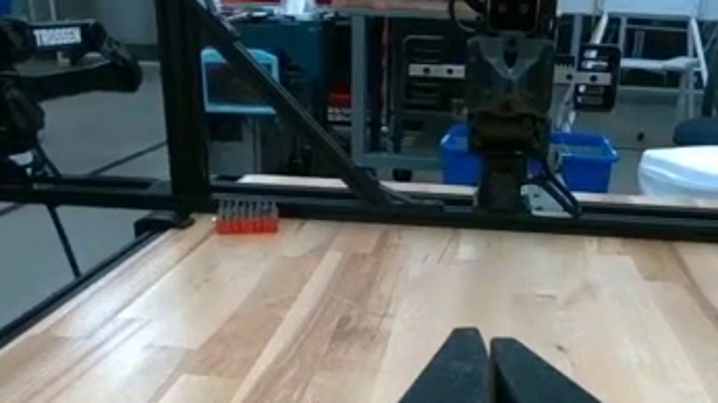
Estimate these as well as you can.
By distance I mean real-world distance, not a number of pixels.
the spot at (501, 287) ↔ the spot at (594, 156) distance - 158 cm.
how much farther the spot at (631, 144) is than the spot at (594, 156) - 263 cm.
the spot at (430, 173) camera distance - 296 cm.
